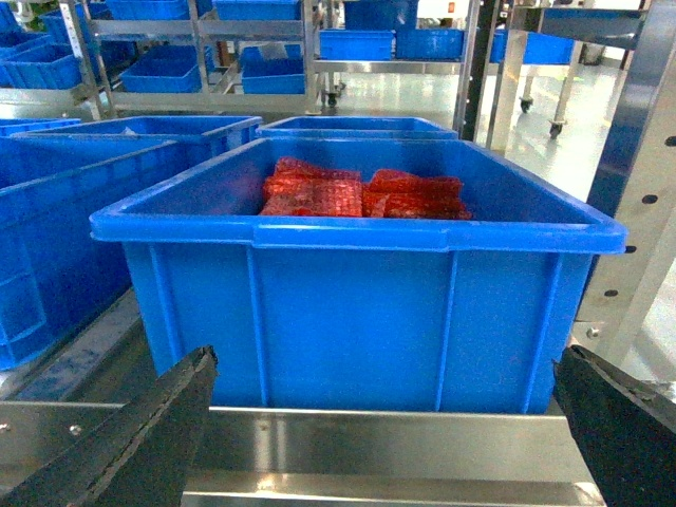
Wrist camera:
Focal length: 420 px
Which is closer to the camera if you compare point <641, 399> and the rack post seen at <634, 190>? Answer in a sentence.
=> Comparing how far point <641, 399> and the rack post seen at <634, 190> are from the camera, the nearer is point <641, 399>.
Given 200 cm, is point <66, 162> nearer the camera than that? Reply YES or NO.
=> YES
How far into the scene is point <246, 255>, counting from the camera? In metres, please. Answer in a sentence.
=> The camera is separated from point <246, 255> by 0.288 m.
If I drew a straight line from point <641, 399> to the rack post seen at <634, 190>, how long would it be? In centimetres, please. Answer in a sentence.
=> The actual distance between point <641, 399> and the rack post seen at <634, 190> is close to 35.3 cm.
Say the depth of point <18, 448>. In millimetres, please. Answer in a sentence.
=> Measured from the camera, point <18, 448> is 358 mm away.
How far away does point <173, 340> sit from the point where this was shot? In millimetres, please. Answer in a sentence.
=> The range from the camera to point <173, 340> is 320 mm.
